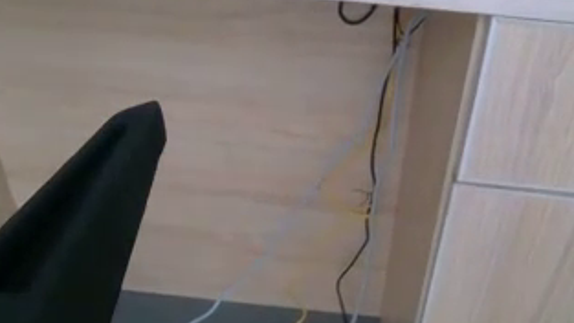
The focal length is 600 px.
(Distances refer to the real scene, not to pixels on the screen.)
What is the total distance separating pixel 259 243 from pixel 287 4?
499 millimetres

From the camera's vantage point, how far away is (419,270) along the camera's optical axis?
0.536 m

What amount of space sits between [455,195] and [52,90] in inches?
31.74

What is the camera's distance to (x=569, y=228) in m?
0.437

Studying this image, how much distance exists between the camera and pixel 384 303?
1091 millimetres

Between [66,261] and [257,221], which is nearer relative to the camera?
[66,261]

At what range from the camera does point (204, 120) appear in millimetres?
1018

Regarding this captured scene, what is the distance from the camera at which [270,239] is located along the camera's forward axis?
3.804 feet

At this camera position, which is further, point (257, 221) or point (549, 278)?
point (257, 221)

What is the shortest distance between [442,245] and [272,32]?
0.521 m

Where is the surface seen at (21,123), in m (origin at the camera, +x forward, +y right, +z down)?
(1.099, -0.466, -0.066)

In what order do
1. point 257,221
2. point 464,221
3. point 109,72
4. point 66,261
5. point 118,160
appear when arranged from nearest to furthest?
point 66,261
point 118,160
point 464,221
point 109,72
point 257,221

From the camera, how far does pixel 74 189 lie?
105mm

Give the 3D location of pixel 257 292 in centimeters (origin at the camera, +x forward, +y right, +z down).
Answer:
(125.7, -6.0, 27.4)

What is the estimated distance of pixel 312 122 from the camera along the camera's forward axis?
97.7 cm

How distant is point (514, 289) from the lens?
48.0 cm

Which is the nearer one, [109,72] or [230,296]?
[109,72]

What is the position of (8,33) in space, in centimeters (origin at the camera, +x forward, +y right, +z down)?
(98.3, -43.8, -20.2)

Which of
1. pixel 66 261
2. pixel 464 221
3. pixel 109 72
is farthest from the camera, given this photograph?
pixel 109 72

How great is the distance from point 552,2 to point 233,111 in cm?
70.7

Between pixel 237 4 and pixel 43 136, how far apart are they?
0.466 meters

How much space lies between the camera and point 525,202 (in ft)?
1.408

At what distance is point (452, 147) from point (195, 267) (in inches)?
35.76
